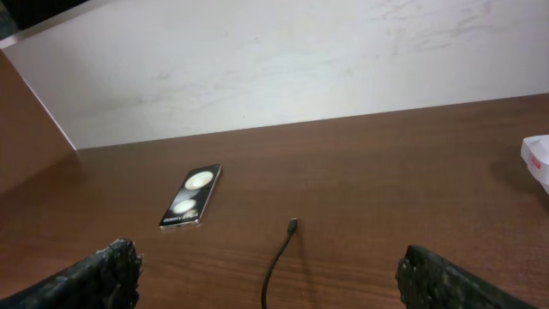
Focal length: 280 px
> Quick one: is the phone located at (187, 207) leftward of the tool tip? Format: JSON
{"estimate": true}
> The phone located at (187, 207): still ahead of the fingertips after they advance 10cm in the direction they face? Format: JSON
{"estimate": true}
